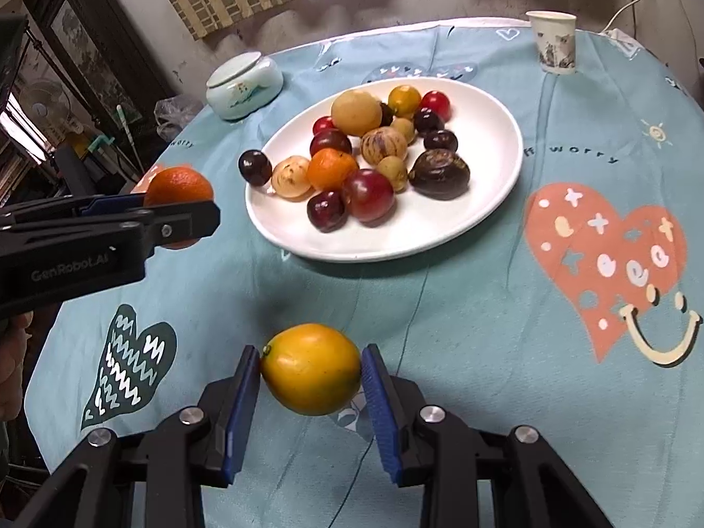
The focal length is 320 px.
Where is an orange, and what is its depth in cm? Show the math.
Position in the image: (330, 165)
Endpoints: (312, 186), (345, 153)
Size in pixels = sqrt((345 - 312)**2 + (186 - 153)**2) = 47 px
Real size ~ 3.9 cm
Distance = focal length * real size / size in pixels = 320 * 3.9 / 47 = 26.6 cm
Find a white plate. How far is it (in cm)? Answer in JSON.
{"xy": [484, 127], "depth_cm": 24.2}
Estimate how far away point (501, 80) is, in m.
0.293
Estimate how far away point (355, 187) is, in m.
0.227
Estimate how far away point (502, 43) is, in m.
0.334
